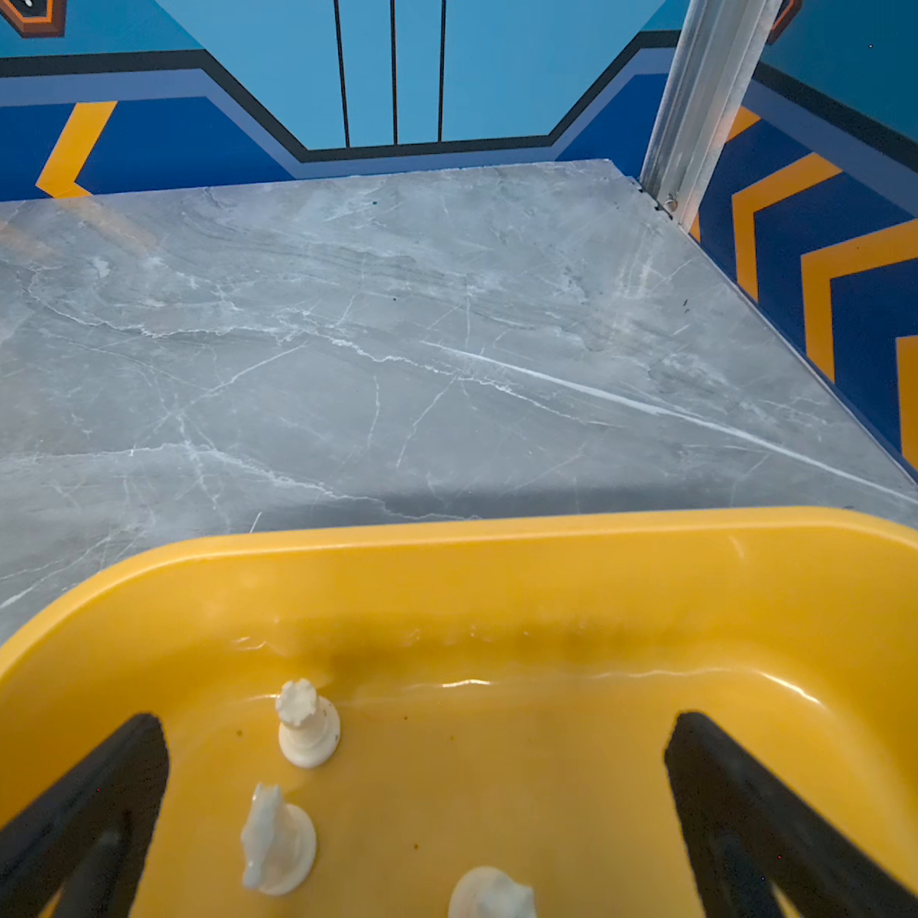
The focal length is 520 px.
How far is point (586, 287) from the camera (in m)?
0.312
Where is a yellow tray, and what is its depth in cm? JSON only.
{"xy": [511, 652], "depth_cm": 16.2}
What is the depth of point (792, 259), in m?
0.349
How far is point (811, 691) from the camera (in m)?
0.161
